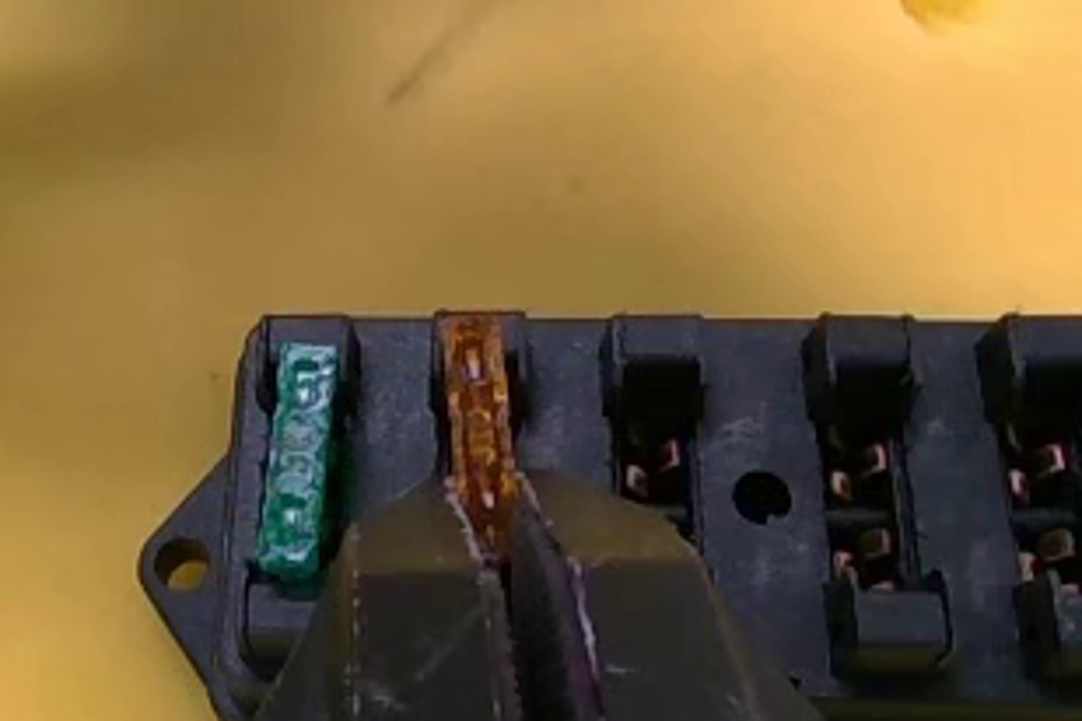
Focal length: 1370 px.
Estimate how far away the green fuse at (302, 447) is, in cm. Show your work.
Real span ~ 2.1 cm
Endpoints: (286, 585), (315, 345)
Span in pixels = sqrt((315 - 286)**2 + (585 - 345)**2) = 242 px
Depth = focal length * real span / span in pixels = 1370 * 2.1 / 242 = 11.9 cm
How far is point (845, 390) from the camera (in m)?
0.11
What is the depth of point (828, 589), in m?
0.11
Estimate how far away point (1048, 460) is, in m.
0.12
